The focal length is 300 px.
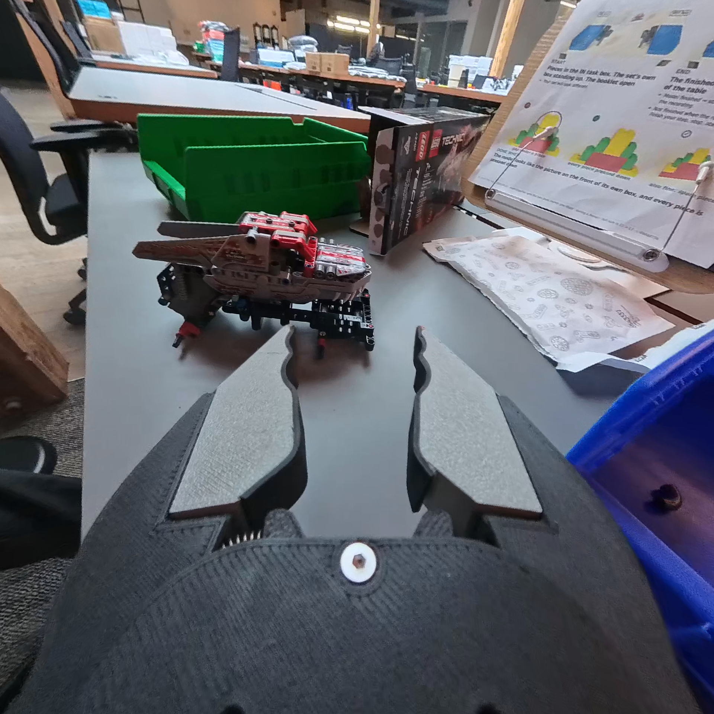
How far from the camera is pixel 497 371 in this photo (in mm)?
264

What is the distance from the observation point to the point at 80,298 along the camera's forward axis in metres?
1.214

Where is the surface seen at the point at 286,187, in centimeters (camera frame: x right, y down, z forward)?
(-9.6, -23.2, 41.0)

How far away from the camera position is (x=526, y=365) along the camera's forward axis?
10.76 inches

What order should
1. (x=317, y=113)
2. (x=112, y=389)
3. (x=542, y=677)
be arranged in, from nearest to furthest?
(x=542, y=677), (x=112, y=389), (x=317, y=113)

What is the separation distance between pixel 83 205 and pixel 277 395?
1308 mm

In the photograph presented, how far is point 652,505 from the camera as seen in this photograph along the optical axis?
0.187 metres

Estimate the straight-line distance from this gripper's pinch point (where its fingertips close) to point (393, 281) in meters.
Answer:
0.227

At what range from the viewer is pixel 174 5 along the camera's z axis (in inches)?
179.21

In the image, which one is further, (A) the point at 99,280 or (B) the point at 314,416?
(A) the point at 99,280

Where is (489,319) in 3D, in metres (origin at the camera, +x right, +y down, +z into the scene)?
(0.143, -0.041, 0.322)

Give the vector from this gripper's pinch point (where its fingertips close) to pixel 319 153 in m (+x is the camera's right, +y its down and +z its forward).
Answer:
(-0.050, -0.261, 0.253)

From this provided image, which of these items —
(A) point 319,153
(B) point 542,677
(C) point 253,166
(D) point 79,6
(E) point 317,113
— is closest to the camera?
(B) point 542,677

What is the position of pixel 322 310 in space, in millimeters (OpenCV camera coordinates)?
(-31, -42, 270)

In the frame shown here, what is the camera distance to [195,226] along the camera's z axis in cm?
23.1

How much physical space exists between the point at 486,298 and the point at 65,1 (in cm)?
751.4

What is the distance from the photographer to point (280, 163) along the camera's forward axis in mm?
383

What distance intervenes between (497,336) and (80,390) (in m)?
1.296

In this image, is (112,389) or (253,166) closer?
(112,389)

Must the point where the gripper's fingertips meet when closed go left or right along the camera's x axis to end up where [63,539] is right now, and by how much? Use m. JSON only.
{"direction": "left", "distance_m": 0.385}

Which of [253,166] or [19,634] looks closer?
[253,166]

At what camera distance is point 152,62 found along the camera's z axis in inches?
96.01

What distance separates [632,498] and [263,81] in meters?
5.730

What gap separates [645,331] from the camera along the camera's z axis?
0.297 metres

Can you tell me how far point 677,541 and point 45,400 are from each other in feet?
4.596

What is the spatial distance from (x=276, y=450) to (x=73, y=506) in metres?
0.493

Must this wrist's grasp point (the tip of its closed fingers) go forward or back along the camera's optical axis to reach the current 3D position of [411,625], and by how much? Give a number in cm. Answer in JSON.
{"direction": "back", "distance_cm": 11.0}
